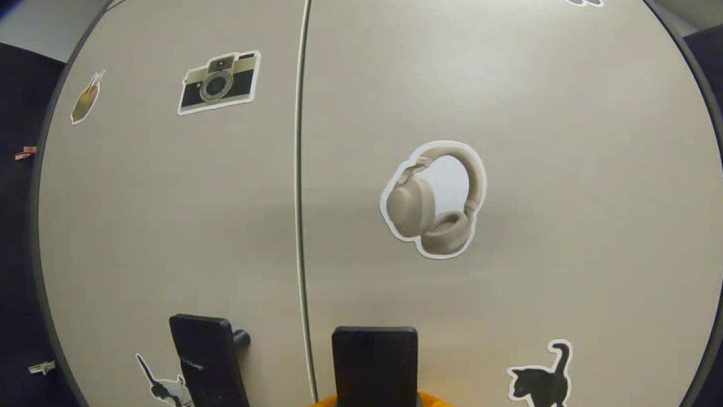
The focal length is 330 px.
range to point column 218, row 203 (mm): 146
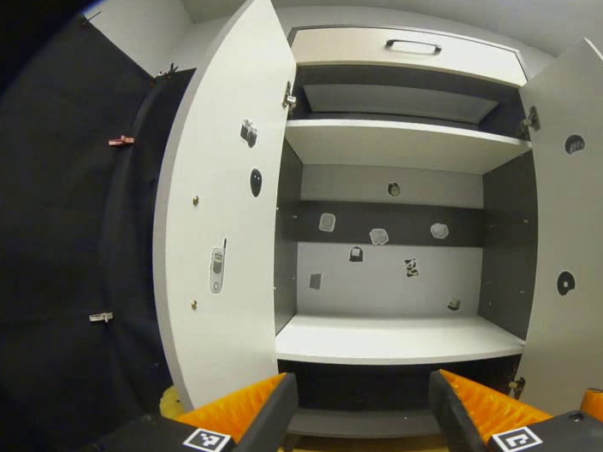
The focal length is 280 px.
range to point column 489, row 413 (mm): 66
